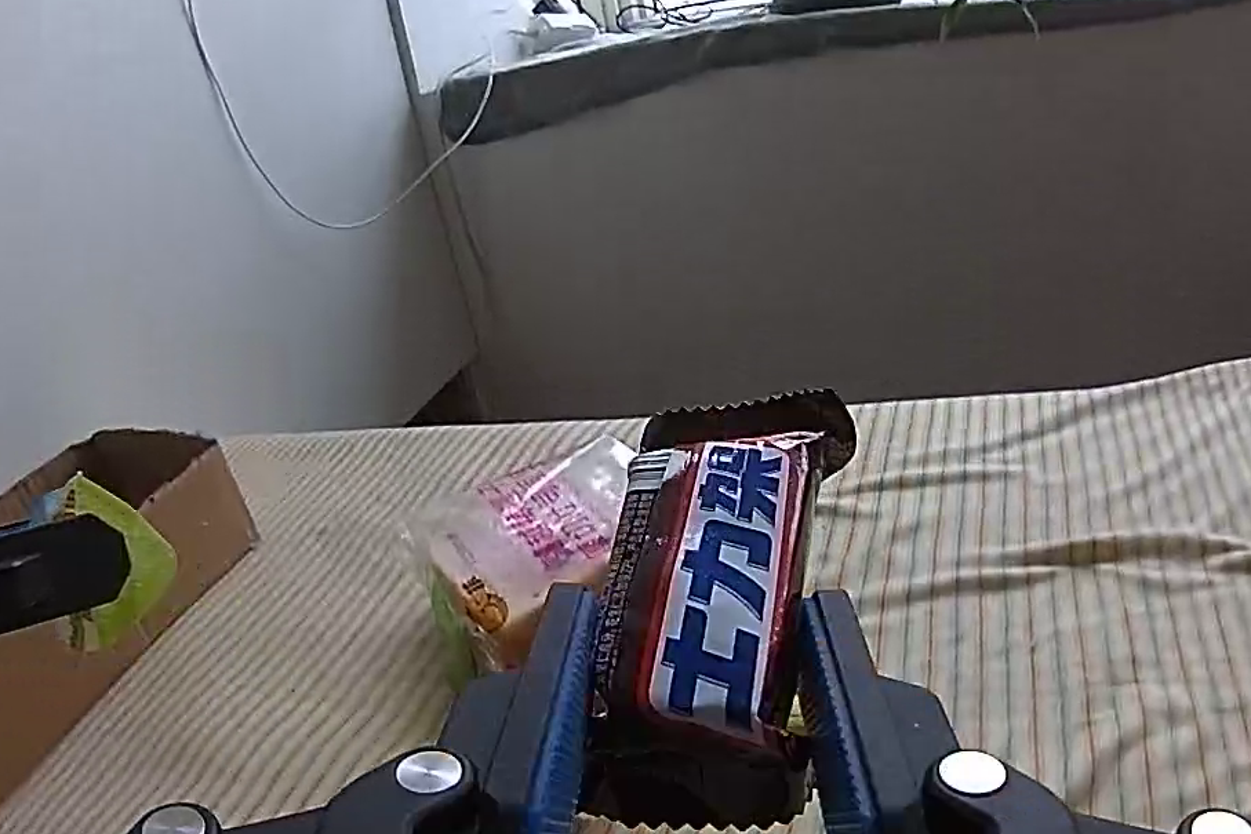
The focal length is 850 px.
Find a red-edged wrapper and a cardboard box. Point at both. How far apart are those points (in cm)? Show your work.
Red-edged wrapper: at (694, 678), depth ≈ 10.1 cm
Cardboard box: at (11, 696), depth ≈ 26.8 cm
Difference across the image ≈ 31.3 cm
Depth difference = 26.8 - 10.1 = 16.7 cm
Total distance = √(difference across the image² + depth difference²) = √(31.3² + 16.7²) = 35.5 cm
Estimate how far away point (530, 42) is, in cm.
107.2
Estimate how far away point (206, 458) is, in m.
0.395
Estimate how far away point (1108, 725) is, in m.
0.229
